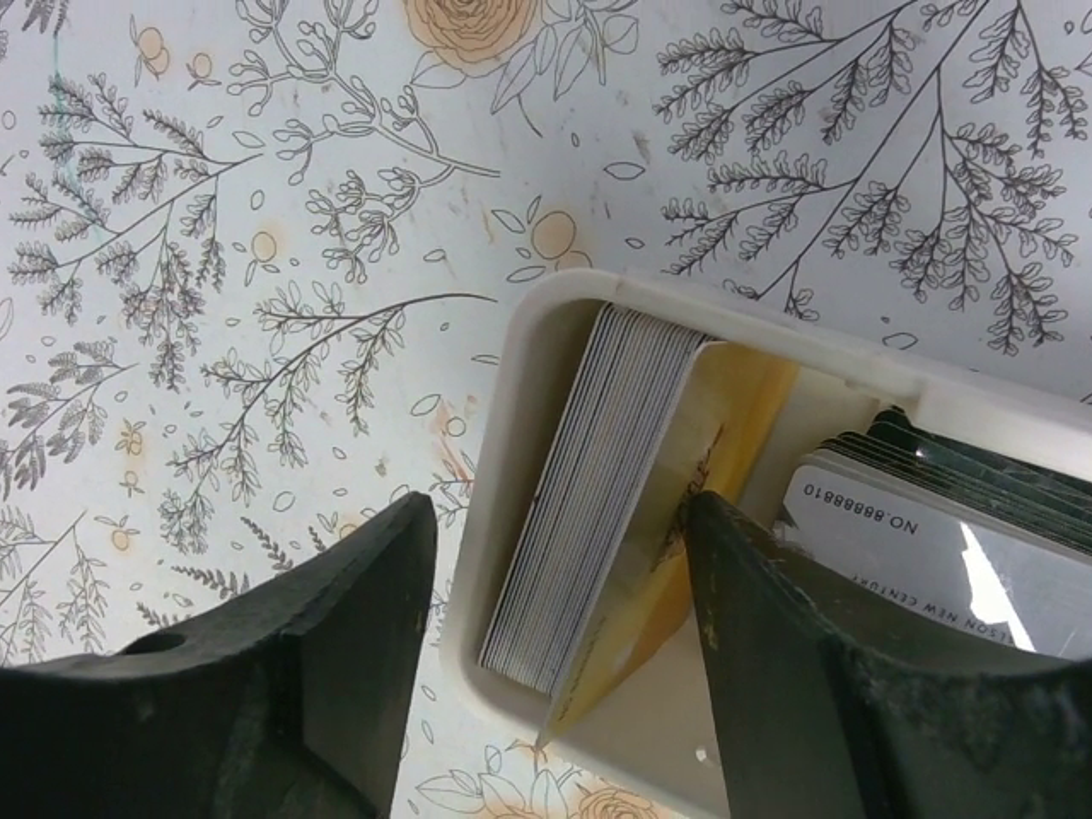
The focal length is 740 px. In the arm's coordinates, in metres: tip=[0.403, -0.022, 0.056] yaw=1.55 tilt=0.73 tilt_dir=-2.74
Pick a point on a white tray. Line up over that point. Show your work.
White tray: pixel (644, 741)
Going straight down, the gripper lands at: (559, 508)
Offset right in the image ~ 0.020 m
Offset up in the image ~ -0.045 m
Image right, in the arm's axes = (cos(yaw), sin(yaw)) = (cos(1.55), sin(1.55)) = (0.021, 1.000)
Image up, in the arm's axes = (-sin(yaw), cos(yaw)) = (-1.000, 0.021)
Move = offset right * image right + offset up * image up = 0.020 * (0.021, 1.000) + (-0.045) * (-1.000, 0.021) = (0.045, 0.019) m
Goal = tip + move = (0.403, -0.022) + (0.045, 0.019) = (0.448, -0.003) m
Distance to move = sqrt(0.045**2 + 0.019**2) = 0.049 m
Lined up before the move (within 0.02 m)? 0.049 >= 0.02, so no
